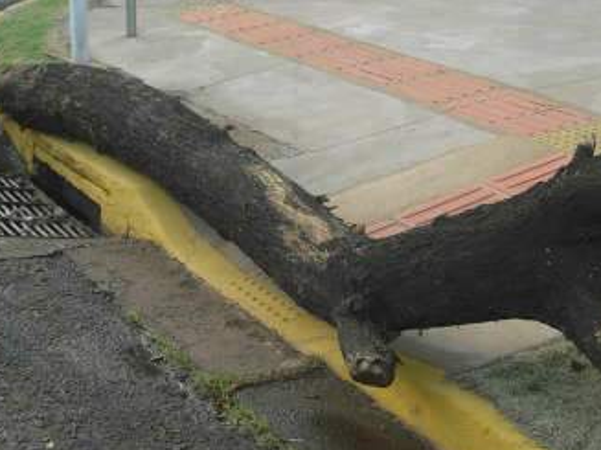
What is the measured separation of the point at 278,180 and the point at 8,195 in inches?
85.8

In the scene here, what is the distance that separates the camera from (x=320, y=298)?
5.65 metres

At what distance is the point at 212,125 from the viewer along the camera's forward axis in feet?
23.3

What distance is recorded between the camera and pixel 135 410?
5351 millimetres

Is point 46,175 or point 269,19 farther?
point 269,19

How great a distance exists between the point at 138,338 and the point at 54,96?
2.28m

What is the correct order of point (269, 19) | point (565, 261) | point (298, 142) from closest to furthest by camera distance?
1. point (565, 261)
2. point (298, 142)
3. point (269, 19)

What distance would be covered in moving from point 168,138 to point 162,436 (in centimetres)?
217

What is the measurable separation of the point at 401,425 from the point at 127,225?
243cm

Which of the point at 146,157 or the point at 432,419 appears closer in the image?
the point at 432,419

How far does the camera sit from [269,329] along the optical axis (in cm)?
603

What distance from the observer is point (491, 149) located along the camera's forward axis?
7598mm

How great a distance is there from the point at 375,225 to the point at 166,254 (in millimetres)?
996

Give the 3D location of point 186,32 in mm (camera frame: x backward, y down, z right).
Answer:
(-10711, -1422, -839)

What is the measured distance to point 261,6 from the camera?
11509mm

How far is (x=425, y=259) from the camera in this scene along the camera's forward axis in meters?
5.11

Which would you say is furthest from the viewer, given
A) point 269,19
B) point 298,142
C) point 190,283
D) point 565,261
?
point 269,19

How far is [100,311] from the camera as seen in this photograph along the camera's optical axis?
6.25 metres

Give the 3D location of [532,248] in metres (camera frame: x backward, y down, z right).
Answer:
(-4.82, 0.08, 0.77)

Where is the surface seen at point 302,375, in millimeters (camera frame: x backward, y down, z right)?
(-5602, 579, 8)

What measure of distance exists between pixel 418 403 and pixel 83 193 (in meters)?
3.03

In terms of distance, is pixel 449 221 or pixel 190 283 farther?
pixel 190 283

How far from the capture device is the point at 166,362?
5.75m
